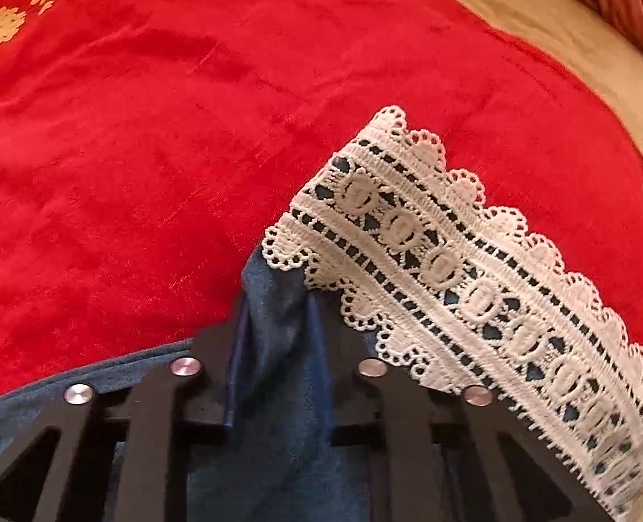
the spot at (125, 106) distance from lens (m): 0.142
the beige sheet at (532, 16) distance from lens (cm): 24.5
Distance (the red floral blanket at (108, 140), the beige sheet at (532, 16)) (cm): 39.3
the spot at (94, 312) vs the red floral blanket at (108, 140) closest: spot at (94, 312)
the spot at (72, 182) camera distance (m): 0.124
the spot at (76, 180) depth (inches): 4.9
